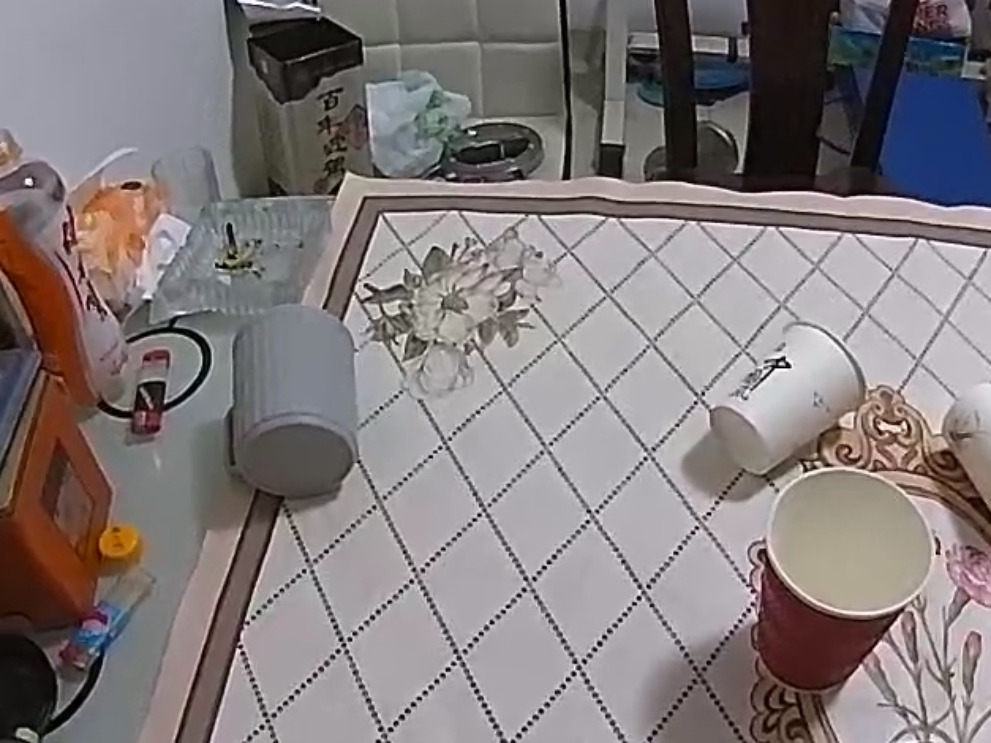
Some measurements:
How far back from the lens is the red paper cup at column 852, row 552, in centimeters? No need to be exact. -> Roughly 45 cm.
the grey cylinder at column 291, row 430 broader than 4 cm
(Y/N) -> Y.
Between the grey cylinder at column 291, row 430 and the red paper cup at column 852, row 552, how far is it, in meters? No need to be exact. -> Roughly 0.33 m.
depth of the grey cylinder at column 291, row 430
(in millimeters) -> Roughly 590 mm.
